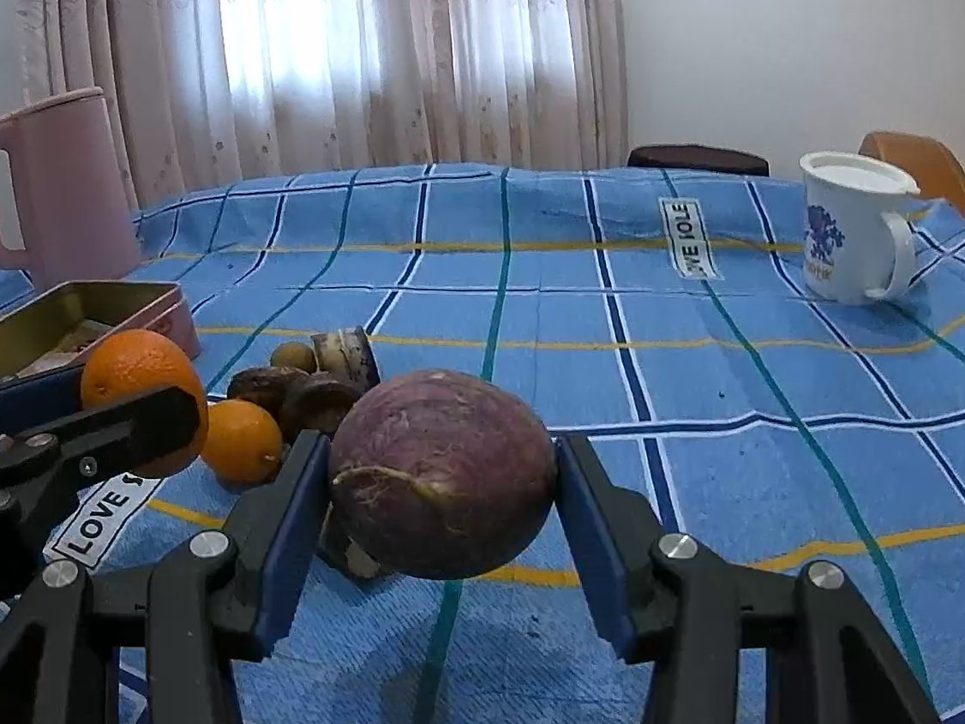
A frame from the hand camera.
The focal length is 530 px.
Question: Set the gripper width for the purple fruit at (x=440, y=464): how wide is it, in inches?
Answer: 1.8 inches

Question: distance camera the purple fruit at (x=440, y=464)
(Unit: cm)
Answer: 9.3 centimeters

